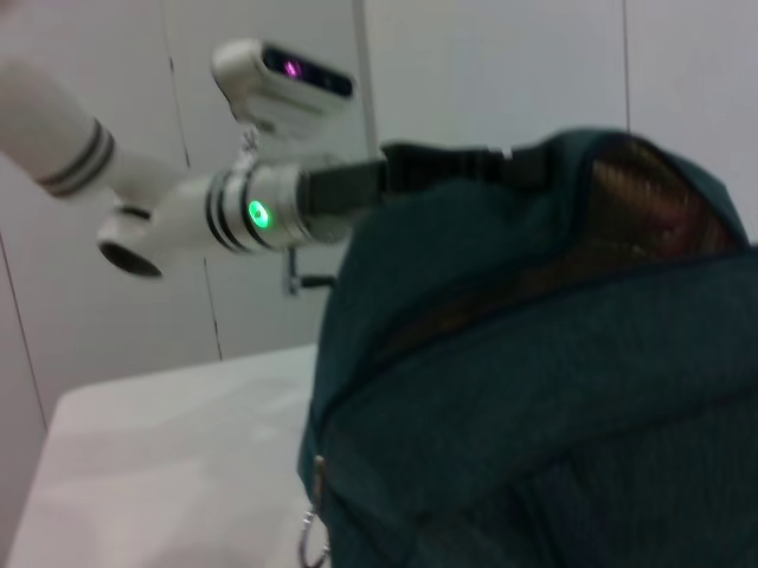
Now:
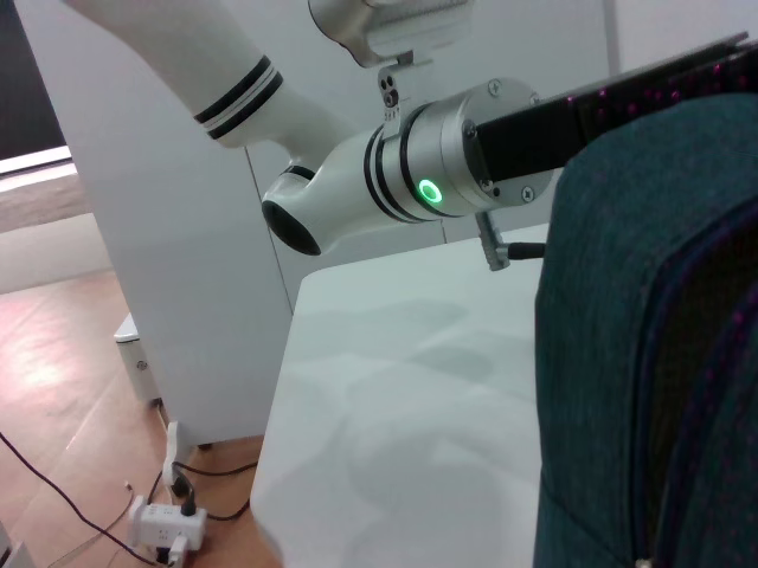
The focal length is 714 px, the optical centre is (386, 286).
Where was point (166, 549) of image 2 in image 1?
out of view
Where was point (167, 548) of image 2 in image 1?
out of view
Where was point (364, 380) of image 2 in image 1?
[123, 502]
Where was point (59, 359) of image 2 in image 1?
out of view
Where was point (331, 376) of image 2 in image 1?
[87, 500]
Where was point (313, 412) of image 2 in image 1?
[65, 539]
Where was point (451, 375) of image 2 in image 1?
[214, 492]
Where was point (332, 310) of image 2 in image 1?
[93, 430]
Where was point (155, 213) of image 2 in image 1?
out of view
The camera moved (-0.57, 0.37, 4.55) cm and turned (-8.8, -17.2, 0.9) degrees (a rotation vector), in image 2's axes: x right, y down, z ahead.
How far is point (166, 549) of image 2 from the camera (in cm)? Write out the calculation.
Match in image 1: out of view, so can't triangulate
Estimated depth ≈ 168.9 cm
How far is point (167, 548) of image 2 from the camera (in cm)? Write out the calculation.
Match in image 1: out of view, so can't triangulate
Estimated depth ≈ 168.9 cm
